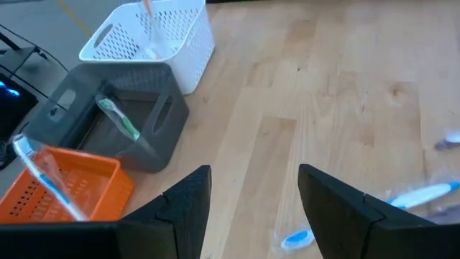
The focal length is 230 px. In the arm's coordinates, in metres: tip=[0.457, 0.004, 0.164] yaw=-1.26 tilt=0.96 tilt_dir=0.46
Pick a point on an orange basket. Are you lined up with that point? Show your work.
Orange basket: pixel (88, 183)
Spot straight below the gripper: (275, 237)
Offset right in the image ~ -0.257 m
Offset up in the image ~ 0.079 m
Image right, in the arm's axes = (cos(yaw), sin(yaw)) = (cos(-1.26), sin(-1.26)) = (0.306, -0.952)
Image up, in the arm's axes = (-sin(yaw), cos(yaw)) = (0.952, 0.306)
Move = offset right * image right + offset up * image up = -0.257 * (0.306, -0.952) + 0.079 * (0.952, 0.306) = (-0.003, 0.269) m
New position = tip + move = (0.457, 0.004) + (-0.003, 0.269) = (0.454, 0.273) m
Length of the move = sqrt((-0.003)**2 + 0.269**2) = 0.269 m
Lined up (within 0.02 m)? 0.269 >= 0.02, so no
